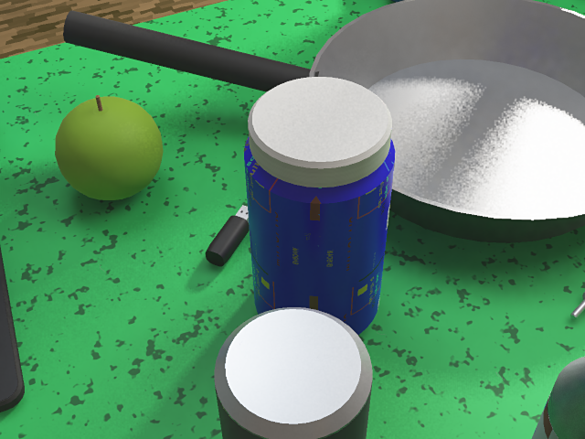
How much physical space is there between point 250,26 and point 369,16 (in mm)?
117

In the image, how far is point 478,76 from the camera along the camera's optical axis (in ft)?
1.940

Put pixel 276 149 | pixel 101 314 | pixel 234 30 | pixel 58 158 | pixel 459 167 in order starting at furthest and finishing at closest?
1. pixel 234 30
2. pixel 459 167
3. pixel 58 158
4. pixel 101 314
5. pixel 276 149

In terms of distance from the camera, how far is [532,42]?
0.592 metres

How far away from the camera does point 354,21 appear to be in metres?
0.571

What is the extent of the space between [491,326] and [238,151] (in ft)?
0.688

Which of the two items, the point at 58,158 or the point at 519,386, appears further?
the point at 58,158

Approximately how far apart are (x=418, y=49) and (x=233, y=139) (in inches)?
6.45

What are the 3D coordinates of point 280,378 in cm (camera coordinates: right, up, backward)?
(-0.4, -5.2, -25.7)

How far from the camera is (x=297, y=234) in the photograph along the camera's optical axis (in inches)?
14.14

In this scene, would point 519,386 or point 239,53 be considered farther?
point 239,53

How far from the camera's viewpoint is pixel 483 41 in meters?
0.603

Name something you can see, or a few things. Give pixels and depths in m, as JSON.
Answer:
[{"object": "pan", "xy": [445, 99], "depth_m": 0.572}]

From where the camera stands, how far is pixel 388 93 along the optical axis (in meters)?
0.578

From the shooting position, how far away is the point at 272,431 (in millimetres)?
246

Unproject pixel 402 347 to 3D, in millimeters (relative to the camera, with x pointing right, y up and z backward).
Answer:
(60, -69, -426)

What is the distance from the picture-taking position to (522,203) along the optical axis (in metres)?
0.496

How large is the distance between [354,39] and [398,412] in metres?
0.286
